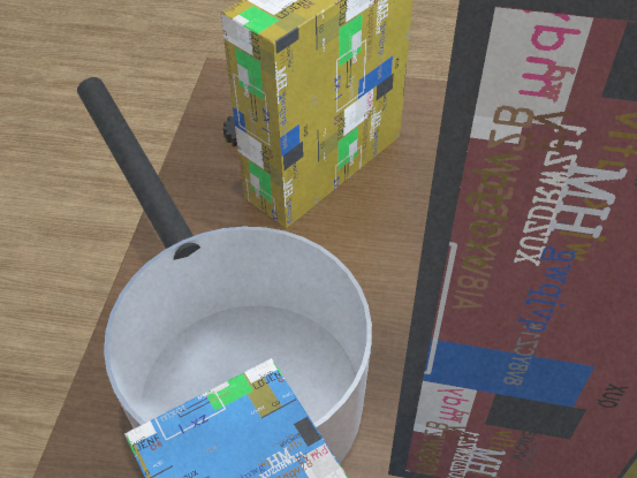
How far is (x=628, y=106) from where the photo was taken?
205mm

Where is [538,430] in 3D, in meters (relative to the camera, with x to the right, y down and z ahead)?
(0.101, 0.088, 0.350)

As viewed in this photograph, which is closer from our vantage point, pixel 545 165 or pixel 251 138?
pixel 545 165

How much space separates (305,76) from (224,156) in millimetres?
182

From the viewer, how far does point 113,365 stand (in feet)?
1.586

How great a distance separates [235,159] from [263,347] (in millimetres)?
210

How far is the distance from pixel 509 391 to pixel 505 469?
8.0cm

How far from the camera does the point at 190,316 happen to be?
59.2 centimetres

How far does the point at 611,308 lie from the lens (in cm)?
27.2

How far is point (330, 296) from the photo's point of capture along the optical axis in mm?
558

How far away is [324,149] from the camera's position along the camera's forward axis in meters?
0.641

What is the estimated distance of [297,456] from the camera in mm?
329

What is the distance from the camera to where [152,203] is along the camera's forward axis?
55.0 cm

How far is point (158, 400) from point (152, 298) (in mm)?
77

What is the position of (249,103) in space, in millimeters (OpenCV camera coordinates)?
(-53, -103, 584)
